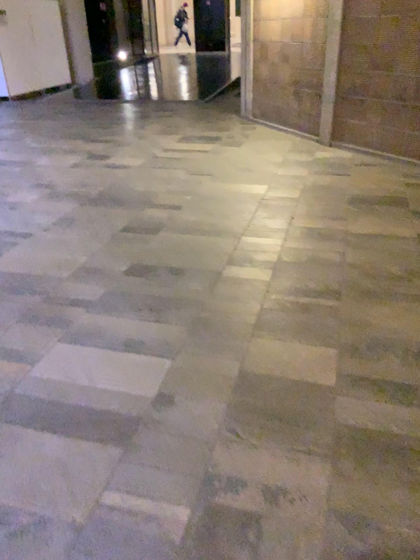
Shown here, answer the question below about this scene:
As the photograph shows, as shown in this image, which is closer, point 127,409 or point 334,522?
point 334,522

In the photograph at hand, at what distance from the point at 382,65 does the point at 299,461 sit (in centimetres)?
421

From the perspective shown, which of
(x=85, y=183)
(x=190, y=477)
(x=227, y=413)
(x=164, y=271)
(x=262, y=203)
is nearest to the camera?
(x=190, y=477)

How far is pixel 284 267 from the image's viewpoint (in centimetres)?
283

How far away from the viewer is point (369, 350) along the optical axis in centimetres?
210

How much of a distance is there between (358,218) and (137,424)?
7.98 ft

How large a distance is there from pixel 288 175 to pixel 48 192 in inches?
89.4

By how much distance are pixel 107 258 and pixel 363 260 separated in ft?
5.33

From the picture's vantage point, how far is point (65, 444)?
169 centimetres

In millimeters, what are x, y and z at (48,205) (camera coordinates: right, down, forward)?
(-1374, -583, 3969)

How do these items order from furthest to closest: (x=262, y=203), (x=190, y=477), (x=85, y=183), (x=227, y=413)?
(x=85, y=183), (x=262, y=203), (x=227, y=413), (x=190, y=477)

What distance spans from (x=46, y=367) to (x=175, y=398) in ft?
2.06

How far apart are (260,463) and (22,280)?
1880 mm

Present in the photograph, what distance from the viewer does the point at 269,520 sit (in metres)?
1.40

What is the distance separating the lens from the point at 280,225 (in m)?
3.41

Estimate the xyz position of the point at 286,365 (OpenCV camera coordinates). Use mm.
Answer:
(338, 399, 2031)

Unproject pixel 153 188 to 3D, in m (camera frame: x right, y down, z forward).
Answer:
(-0.51, -0.78, 4.25)

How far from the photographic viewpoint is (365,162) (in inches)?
190

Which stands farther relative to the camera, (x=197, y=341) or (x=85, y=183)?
(x=85, y=183)

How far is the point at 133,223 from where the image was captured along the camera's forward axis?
354 centimetres

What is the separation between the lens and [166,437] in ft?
5.56

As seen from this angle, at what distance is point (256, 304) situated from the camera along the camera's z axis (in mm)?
2477
